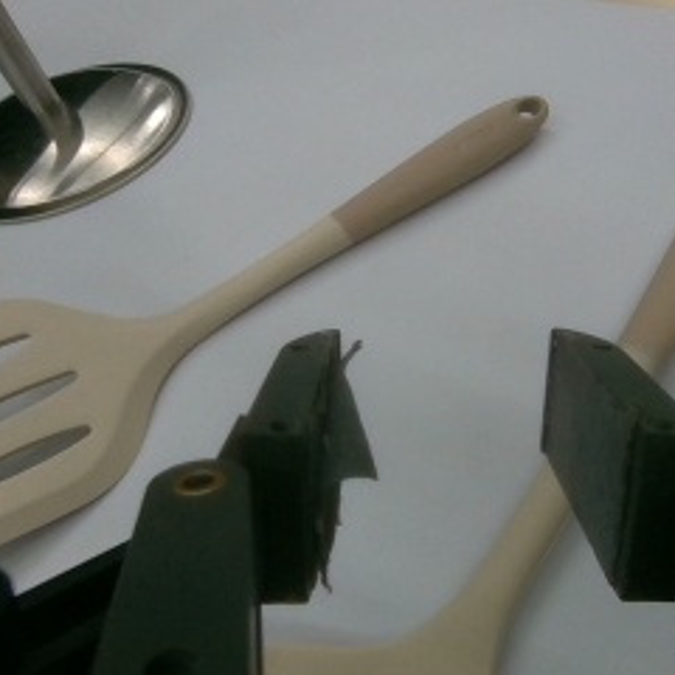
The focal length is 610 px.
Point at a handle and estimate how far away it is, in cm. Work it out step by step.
Pixel: (496, 133)
Edges: (431, 147), (458, 186)
Size in the image = √((458 - 431)² + (186 - 147)²) = 47 px
Physical size ≈ 2.1 cm
Depth = focal length × physical size / size in the image = 610 × 2.1 / 47 = 27.3 cm
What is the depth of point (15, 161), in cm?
32.2
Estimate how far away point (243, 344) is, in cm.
23.6
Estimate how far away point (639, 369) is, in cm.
8.6
